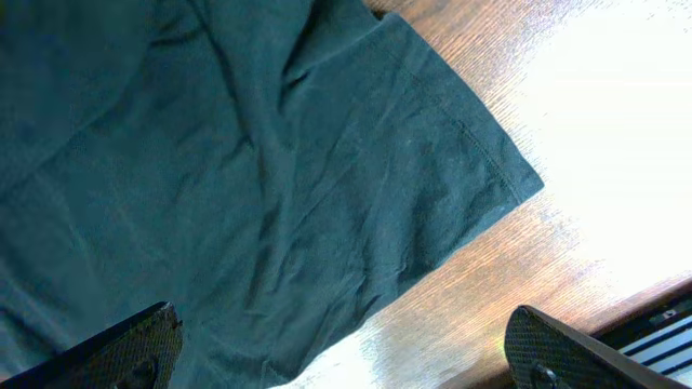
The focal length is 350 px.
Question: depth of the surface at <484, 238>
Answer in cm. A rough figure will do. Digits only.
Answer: 30

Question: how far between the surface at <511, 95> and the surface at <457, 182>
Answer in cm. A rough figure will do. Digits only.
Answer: 7

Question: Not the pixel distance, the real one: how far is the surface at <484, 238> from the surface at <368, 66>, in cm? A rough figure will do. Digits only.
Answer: 17

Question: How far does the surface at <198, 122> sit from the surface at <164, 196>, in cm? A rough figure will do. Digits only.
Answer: 8

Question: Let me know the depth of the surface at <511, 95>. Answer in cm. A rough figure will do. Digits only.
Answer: 25

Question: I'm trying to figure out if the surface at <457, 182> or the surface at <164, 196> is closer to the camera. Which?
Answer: surface at <457, 182>

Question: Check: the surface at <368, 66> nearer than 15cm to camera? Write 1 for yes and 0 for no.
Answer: 0

